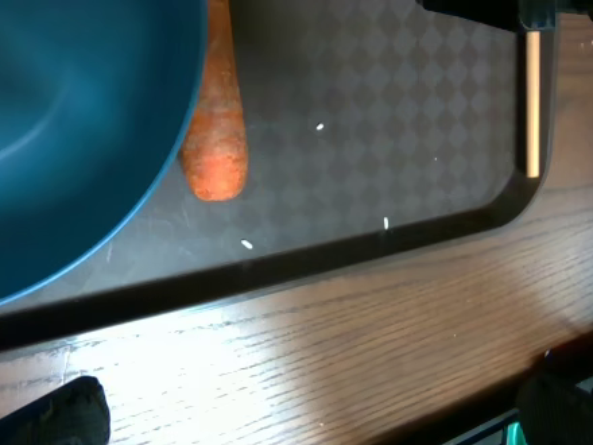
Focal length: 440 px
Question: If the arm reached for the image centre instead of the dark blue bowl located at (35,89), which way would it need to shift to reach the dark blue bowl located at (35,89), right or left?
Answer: left

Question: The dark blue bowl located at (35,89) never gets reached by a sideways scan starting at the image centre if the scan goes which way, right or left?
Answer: right

